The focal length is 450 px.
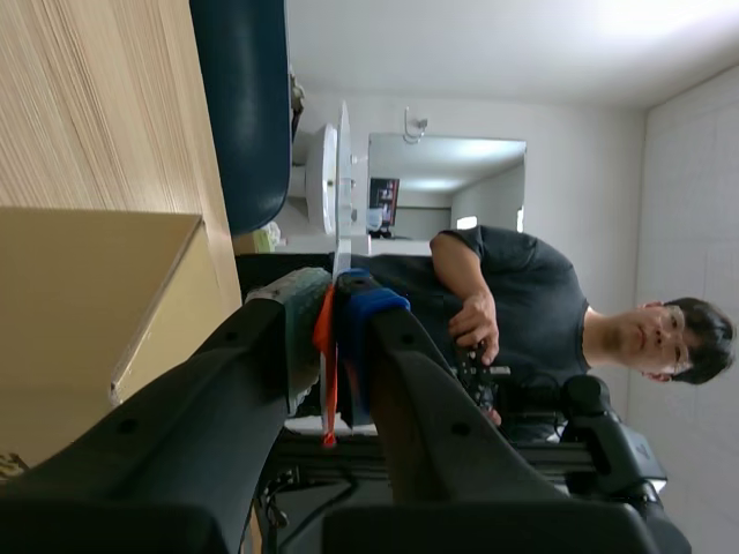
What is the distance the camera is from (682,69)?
194.7 cm

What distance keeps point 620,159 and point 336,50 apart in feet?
5.269

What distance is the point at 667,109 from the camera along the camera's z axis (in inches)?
88.63

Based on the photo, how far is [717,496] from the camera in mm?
1924

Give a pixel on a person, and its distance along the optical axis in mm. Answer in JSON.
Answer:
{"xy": [520, 313], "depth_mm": 976}

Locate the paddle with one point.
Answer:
(343, 186)

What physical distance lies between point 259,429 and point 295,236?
2342 mm

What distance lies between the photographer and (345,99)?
95.78 inches

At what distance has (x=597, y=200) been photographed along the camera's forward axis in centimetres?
244.7

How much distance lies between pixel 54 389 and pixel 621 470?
0.910 m

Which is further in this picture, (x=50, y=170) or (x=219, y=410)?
(x=50, y=170)

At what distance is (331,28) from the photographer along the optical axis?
1.781 metres

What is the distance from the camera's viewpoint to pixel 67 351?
14.3 cm

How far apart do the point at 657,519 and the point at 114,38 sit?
961 millimetres

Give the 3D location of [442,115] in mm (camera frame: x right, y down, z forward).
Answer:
(357, -853, 2433)

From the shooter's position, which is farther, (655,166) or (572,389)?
(655,166)

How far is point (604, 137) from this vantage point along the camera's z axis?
2419 millimetres

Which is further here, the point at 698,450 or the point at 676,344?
the point at 698,450

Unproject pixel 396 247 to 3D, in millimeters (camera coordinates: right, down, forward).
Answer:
(113, -151, 2570)
